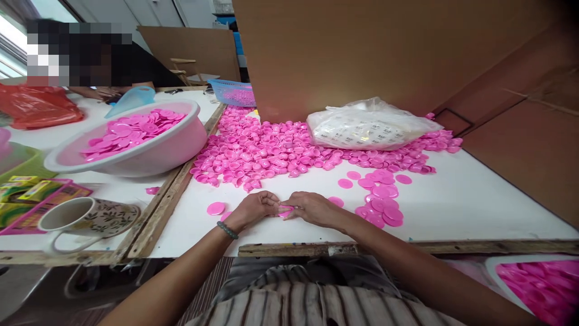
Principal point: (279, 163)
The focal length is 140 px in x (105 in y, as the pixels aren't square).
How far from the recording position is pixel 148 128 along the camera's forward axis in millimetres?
454

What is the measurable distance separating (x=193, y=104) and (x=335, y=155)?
0.466 meters

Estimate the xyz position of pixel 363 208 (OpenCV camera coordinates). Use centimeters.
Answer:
(20.3, 14.5, 34.2)

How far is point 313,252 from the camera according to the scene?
26.1 centimetres

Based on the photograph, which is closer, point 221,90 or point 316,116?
point 316,116

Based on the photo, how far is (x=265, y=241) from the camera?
30.3 cm

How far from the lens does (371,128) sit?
0.372 m

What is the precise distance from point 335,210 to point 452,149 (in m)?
0.579

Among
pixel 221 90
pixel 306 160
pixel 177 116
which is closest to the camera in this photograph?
pixel 306 160

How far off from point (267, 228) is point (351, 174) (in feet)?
0.984

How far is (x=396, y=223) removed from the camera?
31.7 cm

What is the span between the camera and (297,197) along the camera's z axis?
29.1 centimetres

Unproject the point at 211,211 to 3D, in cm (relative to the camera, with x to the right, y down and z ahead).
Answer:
(-15.9, 14.7, 33.1)

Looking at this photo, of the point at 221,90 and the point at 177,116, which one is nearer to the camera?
the point at 177,116

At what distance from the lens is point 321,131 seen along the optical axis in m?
0.395

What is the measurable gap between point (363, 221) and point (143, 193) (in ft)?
1.803

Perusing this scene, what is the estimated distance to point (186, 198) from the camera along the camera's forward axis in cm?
36.7

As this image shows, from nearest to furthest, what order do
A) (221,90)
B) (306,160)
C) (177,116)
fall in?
(306,160)
(177,116)
(221,90)

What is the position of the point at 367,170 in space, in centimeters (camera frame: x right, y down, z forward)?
(26.7, 2.9, 43.2)

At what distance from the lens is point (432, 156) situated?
455 mm

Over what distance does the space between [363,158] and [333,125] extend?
171 millimetres

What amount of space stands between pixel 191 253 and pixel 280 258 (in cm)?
21.9

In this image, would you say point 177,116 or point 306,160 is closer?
point 306,160
